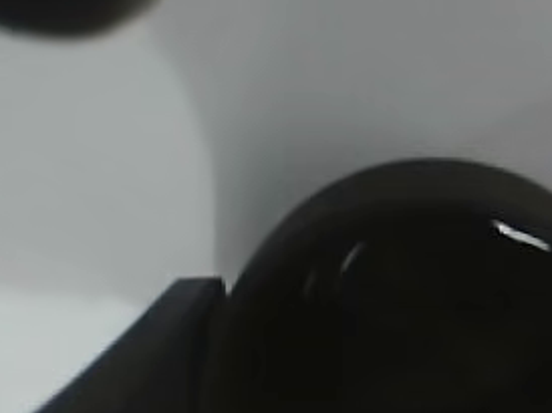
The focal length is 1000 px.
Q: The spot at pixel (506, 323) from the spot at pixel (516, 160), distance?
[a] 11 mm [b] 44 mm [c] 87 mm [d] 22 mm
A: [d]
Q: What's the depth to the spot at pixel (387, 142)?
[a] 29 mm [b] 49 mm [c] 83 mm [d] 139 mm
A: [d]
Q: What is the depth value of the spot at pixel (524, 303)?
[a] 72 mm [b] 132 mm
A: [b]
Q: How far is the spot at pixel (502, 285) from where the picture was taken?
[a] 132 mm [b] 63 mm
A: [a]
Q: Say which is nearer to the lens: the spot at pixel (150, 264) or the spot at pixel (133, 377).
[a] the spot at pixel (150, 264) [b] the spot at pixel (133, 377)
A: [b]
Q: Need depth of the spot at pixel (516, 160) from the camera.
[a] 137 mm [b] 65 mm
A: [a]
